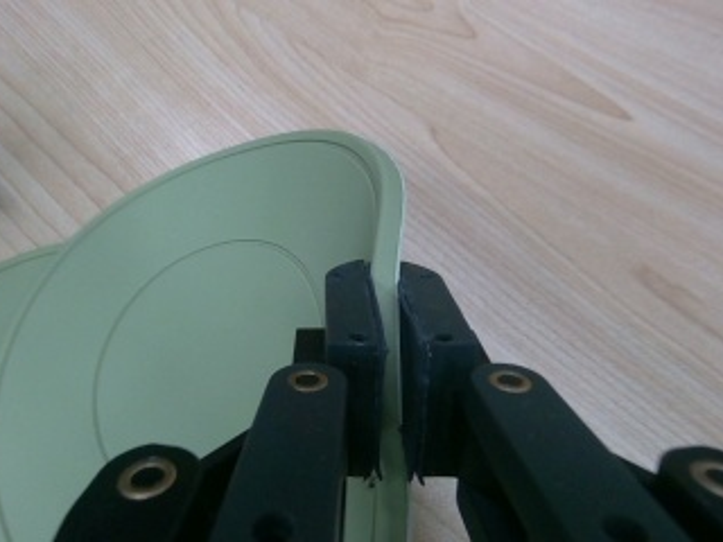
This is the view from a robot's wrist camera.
Camera-to-surface at <717, 333> range in cm? Just the number. -> 16.1
Camera distance of the top plate at <197, 339> in cm? Just the number. -> 15.3
Quick check: how far is the surface at <430, 98> from the top plate at <197, 339> in cm? Just the number. -> 13.2
How far is the surface at <254, 389> from where the picture was taken in cm? Just the number. -> 13.7
How far into the scene is the surface at <468, 206>, counting from the camera in cm? Just the number. -> 18.4
depth of the surface at <267, 303>
[cm] Just the number. -> 15.3
How much distance lies between the surface at <717, 333> and the surface at <267, 303>, point to point in cm? Just the number. -> 14.3
Is the surface at <161, 326> further back in the scene than the surface at <430, 98>? Yes or no? -> No.
